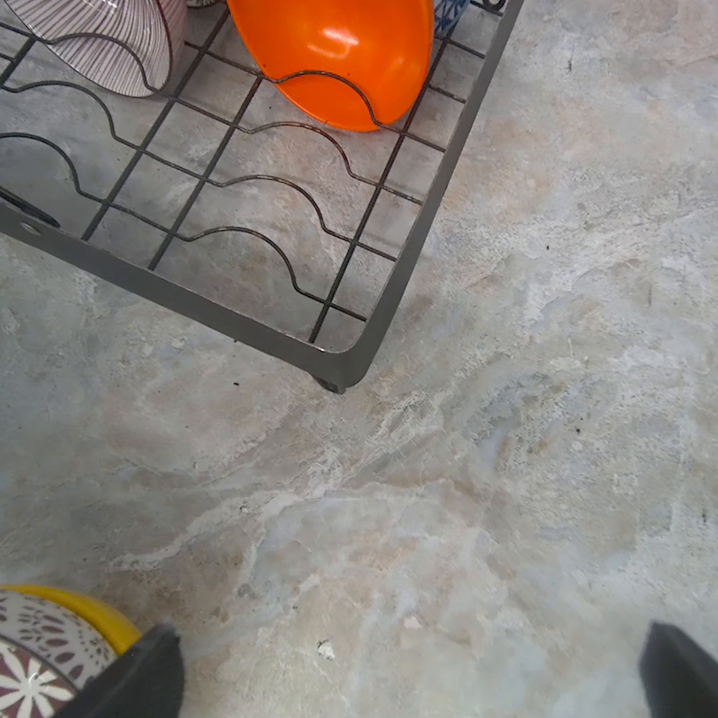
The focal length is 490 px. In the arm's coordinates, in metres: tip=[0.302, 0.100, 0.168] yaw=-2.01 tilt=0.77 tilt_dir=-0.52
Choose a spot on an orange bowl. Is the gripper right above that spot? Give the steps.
Orange bowl: at (329, 36)
Where the gripper would land: (386, 580)
Gap right in the image ≈ -0.035 m
Gap up in the image ≈ 0.267 m
Image right, in the arm's axes = (cos(yaw), sin(yaw)) = (cos(-2.01), sin(-2.01)) = (-0.425, -0.905)
Image up, in the arm's axes = (-sin(yaw), cos(yaw)) = (0.905, -0.425)
Move = gap right × image right + gap up × image up = -0.035 × (-0.425, -0.905) + 0.267 × (0.905, -0.425) = (0.257, -0.082) m
Goal = tip + move = (0.302, 0.100) + (0.257, -0.082) = (0.559, 0.018) m
Length of the move = √(0.257² + (-0.082)²) = 0.270 m
Lined up (within 0.02 m)? 0.270 ≥ 0.02, so no
